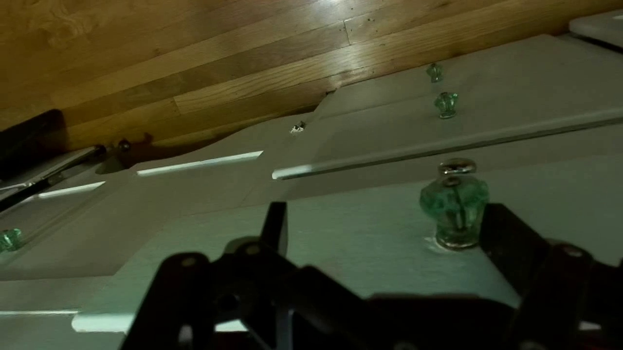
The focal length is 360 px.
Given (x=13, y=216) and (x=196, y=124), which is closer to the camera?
(x=13, y=216)

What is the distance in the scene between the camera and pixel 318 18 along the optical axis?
0.804m

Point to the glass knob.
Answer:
(455, 209)

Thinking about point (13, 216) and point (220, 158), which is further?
point (13, 216)

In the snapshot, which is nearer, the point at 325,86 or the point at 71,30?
the point at 325,86

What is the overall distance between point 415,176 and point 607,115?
188mm

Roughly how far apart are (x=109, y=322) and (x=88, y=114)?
110.0cm

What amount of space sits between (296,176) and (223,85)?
578 mm

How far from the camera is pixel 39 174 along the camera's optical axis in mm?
970

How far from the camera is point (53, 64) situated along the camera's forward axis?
3.445 feet

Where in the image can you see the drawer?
(350, 237)

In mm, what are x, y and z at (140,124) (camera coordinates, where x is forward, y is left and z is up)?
(1073, 522, 157)

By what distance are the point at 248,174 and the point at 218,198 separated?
0.063 metres

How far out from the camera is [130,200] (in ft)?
1.998

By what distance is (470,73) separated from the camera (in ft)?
1.979

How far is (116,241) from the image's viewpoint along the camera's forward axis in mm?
468

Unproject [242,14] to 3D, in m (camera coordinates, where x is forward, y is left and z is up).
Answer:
(0.848, 0.170, 0.384)

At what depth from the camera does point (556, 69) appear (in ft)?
1.598

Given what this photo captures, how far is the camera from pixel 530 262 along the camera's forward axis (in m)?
0.123
